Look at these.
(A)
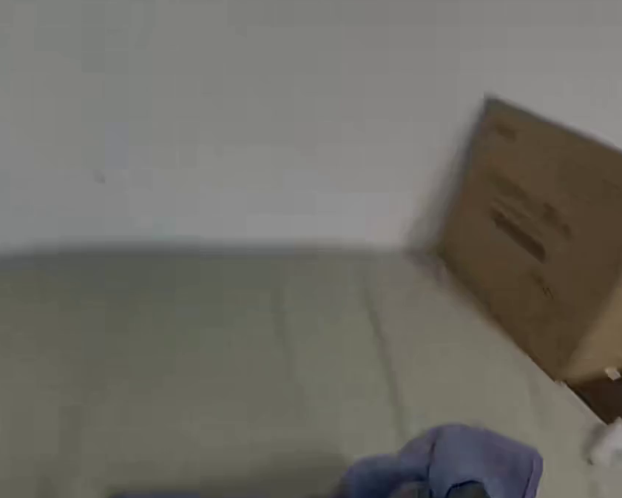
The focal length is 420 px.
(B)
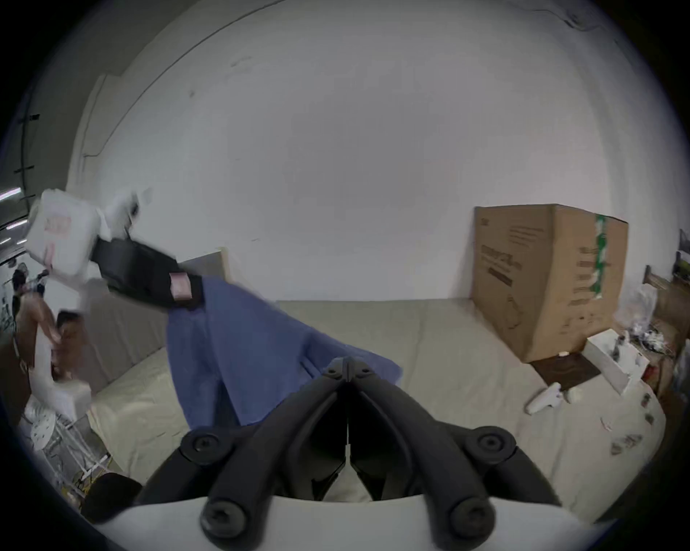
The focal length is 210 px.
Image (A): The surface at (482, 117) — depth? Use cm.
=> 106.3 centimeters.
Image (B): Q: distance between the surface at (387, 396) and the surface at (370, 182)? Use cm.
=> 106.0 centimeters.
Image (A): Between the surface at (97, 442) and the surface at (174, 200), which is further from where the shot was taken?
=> The surface at (174, 200).
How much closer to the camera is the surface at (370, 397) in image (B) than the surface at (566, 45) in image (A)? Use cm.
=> 92.2 centimeters.
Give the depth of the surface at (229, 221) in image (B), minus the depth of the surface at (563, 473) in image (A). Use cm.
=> 69.3 centimeters.
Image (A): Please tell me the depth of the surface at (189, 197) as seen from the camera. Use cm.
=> 99.4 centimeters.
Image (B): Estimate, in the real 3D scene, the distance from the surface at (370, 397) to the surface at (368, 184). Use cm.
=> 105.9 centimeters.
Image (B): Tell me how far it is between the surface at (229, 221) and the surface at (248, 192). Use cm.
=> 24.6 centimeters.
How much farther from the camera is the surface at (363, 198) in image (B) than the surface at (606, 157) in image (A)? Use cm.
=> 34.6 centimeters.
